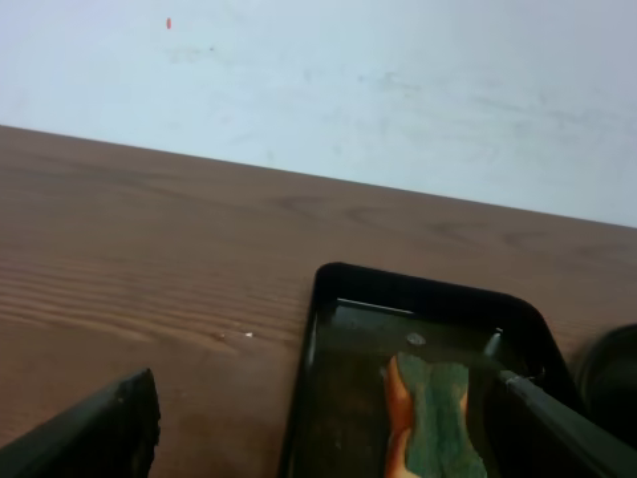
What's the depth of pixel (x=251, y=65) in this frame? Roughly is fine. Tell me briefly.
Answer:
The z-distance from the camera to pixel (x=251, y=65) is 539mm.
distance camera pixel (x=114, y=429)
Roughly is fine. Tell me briefly.
Answer:
Pixel (x=114, y=429) is at a depth of 79mm.
Find the depth of pixel (x=539, y=101). Roughly is fine. Tell me briefly.
Answer:
From the lens, pixel (x=539, y=101) is about 553mm away.
Pixel (x=296, y=154) — depth? Roughly is fine. Tell me briefly.
Answer:
The camera is separated from pixel (x=296, y=154) by 599mm.
